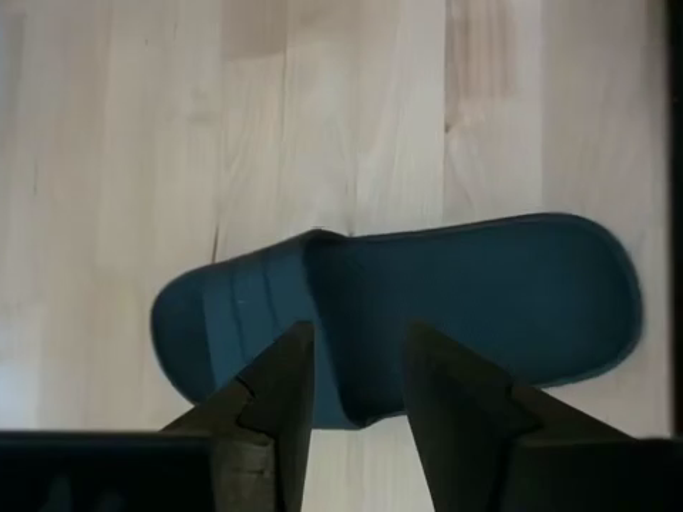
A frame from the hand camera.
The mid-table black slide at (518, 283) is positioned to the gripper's right.
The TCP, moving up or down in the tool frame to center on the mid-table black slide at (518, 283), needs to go 2.5 cm down.
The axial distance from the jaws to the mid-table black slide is 9.5 cm.
